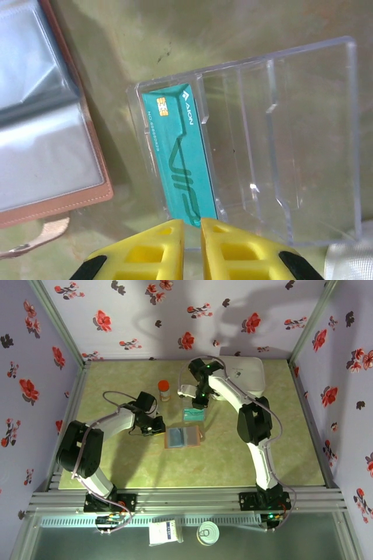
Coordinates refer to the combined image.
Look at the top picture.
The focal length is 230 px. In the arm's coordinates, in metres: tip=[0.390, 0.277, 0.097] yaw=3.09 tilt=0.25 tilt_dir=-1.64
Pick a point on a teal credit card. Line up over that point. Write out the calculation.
Teal credit card: at (177, 151)
Spot straight below the gripper: (191, 187)
Error right in the image ≈ -0.007 m
Error up in the image ≈ 0.022 m
Image right, in the arm's axes = (cos(yaw), sin(yaw)) = (cos(3.09), sin(3.09)) = (-0.999, 0.052)
Image up, in the arm's axes = (-sin(yaw), cos(yaw)) = (-0.052, -0.999)
Move = error right · image right + error up · image up = -0.007 · (-0.999, 0.052) + 0.022 · (-0.052, -0.999) = (0.006, -0.022) m
New position = tip + move = (0.390, 0.277) + (0.006, -0.022) = (0.396, 0.255) m
Distance to move = √(0.006² + (-0.022)²) = 0.023 m
Lined up already (within 0.02 m)? 0.023 ≥ 0.02, so no
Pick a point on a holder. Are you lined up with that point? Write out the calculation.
Holder: at (70, 204)
Spot straight below the gripper: (191, 187)
Error right in the image ≈ -0.090 m
Error up in the image ≈ -0.022 m
Image right, in the arm's axes = (cos(yaw), sin(yaw)) = (cos(3.09), sin(3.09)) = (-0.999, 0.052)
Image up, in the arm's axes = (-sin(yaw), cos(yaw)) = (-0.052, -0.999)
Move = error right · image right + error up · image up = -0.090 · (-0.999, 0.052) + (-0.022) · (-0.052, -0.999) = (0.091, 0.017) m
New position = tip + move = (0.390, 0.277) + (0.091, 0.017) = (0.481, 0.294) m
Distance to move = √(0.091² + 0.017²) = 0.093 m
Lined up (within 0.02 m)? 0.093 ≥ 0.02, so no
